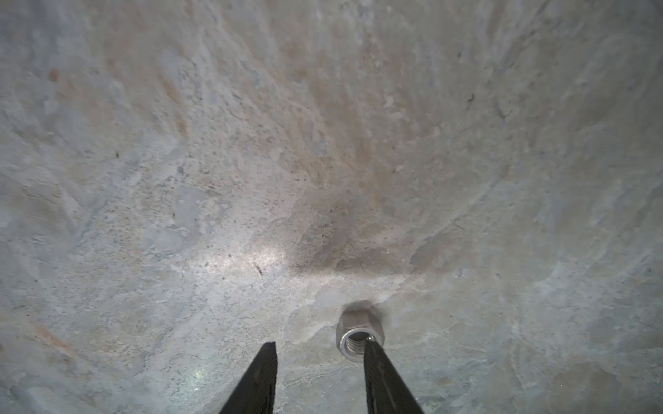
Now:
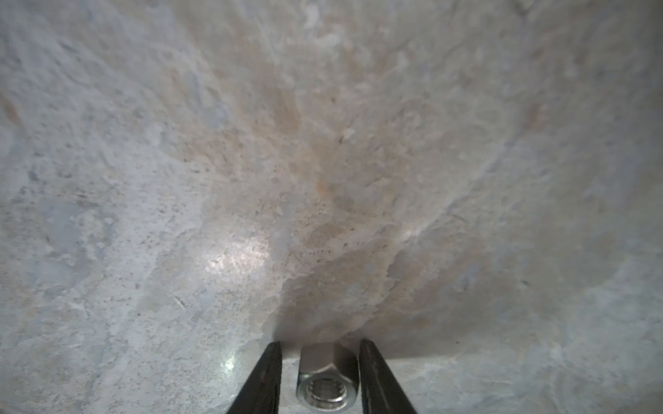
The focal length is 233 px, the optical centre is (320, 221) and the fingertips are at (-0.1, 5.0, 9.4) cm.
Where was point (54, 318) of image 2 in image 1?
[153, 277]
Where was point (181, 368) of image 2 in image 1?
[242, 326]
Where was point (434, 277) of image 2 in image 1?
[440, 266]
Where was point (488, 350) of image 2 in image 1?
[471, 324]
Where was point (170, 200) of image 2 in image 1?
[274, 196]
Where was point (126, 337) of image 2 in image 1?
[207, 296]
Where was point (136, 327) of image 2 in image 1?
[218, 289]
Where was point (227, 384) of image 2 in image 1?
[276, 342]
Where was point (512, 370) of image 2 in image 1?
[486, 340]
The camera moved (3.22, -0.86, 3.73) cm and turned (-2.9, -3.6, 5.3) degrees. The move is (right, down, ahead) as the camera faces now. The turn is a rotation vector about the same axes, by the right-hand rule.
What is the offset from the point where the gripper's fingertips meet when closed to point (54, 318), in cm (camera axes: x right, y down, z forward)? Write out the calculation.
Match in image 1: (153, 277)
Lens distortion: small
With the camera's turn undone = (153, 277) rotated by (2.9, 3.6, -5.3) degrees = (181, 276)
Parallax in x = 181 - 54 = 127 px
Pixels from centre = 181 - 320 = -139 px
Depth = (focal length · move right - pixels from centre · move ahead) / parallax = (233 · 3.22 - (-139) · 3.73) / 127 = (750.26 - (-518.47)) / 127 = 1268.73 / 127 = 10.0 cm
Right of the camera ≈ -11.5 cm
Down from the camera ≈ 3.9 cm
Offset = (right, down, depth) - fingertips = (-11.5, 3.9, 10.0) - (-0.1, 5.0, 9.4) = (-11.4, -1.1, 0.6) cm
Would the fingertips close on that exact spot? no
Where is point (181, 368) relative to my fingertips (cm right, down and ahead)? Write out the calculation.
Match in image 1: (242, 326)
Lens distortion: small
With the camera's turn undone = (242, 326) rotated by (2.9, 3.6, -5.3) degrees = (268, 316)
Parallax in x = 268 - 181 = 87 px
Pixels from centre = 268 - 320 = -52 px
Depth = (focal length · move right - pixels from centre · move ahead) / parallax = (233 · 3.22 - (-52) · 3.73) / 87 = (750.26 - (-193.96)) / 87 = 944.22 / 87 = 10.9 cm
Right of the camera ≈ -6.5 cm
Down from the camera ≈ 6.4 cm
Offset = (right, down, depth) - fingertips = (-6.5, 6.4, 10.9) - (-0.1, 5.0, 9.4) = (-6.4, 1.4, 1.5) cm
Would the fingertips close on that exact spot? no
